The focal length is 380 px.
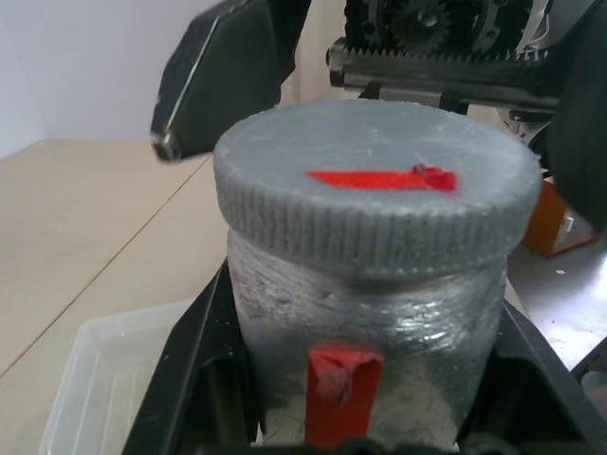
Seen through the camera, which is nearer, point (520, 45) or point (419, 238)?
point (419, 238)

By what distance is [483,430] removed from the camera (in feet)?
0.21

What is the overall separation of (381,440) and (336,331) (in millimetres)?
24

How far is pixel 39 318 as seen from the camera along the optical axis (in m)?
0.32

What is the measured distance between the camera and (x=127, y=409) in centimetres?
23.6

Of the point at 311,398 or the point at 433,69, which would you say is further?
the point at 433,69

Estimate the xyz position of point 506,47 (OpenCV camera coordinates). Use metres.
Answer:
(0.051, -0.046, 0.093)

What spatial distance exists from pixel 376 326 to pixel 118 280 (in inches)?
14.55

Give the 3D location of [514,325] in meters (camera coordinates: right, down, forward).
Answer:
(0.038, 0.018, 0.067)

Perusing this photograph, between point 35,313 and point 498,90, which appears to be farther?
point 35,313

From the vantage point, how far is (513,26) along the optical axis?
0.301ft

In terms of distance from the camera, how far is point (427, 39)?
103 mm

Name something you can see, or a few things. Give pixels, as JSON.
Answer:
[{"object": "clear box", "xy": [105, 380]}]

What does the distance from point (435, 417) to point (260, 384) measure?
3.0 centimetres

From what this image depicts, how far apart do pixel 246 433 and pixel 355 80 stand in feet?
0.33

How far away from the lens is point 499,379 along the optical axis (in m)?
0.06

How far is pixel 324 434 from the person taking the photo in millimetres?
61

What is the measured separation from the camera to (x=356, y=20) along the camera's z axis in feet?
0.36
